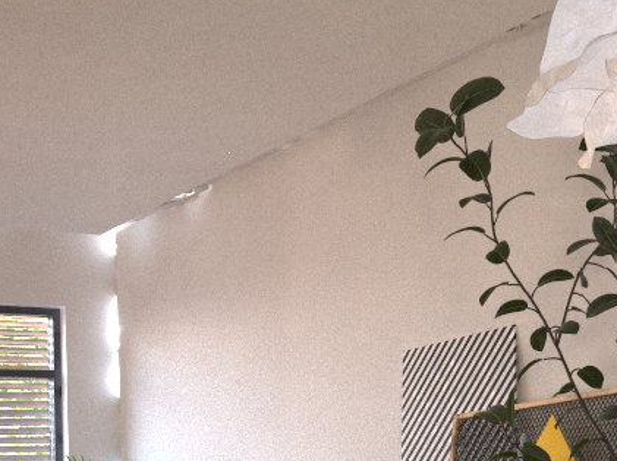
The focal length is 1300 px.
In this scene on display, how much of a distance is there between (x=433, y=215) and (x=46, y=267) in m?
4.14

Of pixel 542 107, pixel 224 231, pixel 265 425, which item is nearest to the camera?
pixel 542 107

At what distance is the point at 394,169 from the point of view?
7634 millimetres

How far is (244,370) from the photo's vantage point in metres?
8.88

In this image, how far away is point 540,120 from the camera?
2.36 meters

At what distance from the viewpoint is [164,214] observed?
1006cm

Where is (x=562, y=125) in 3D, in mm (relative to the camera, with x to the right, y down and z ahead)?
(468, -195, 2375)

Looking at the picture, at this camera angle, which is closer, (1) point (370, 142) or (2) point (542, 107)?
(2) point (542, 107)

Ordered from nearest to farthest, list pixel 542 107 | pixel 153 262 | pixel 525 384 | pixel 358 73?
pixel 542 107, pixel 525 384, pixel 358 73, pixel 153 262

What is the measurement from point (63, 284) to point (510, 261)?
4.75 meters

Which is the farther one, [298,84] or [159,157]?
[159,157]

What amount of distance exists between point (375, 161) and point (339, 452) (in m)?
1.78

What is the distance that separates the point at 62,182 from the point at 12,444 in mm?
2434

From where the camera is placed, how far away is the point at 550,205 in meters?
6.50

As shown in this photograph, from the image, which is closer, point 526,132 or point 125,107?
point 526,132

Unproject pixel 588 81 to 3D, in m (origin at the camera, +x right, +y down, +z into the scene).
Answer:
(0.49, -0.26, 2.25)

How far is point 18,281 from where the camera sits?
1021 centimetres

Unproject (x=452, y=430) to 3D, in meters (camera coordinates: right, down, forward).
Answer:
(0.77, 1.08, 6.90)

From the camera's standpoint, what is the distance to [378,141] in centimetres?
779

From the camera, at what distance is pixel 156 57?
261 inches

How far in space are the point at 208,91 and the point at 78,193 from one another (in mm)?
2243

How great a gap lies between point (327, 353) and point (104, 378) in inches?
116

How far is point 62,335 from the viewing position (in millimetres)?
10384
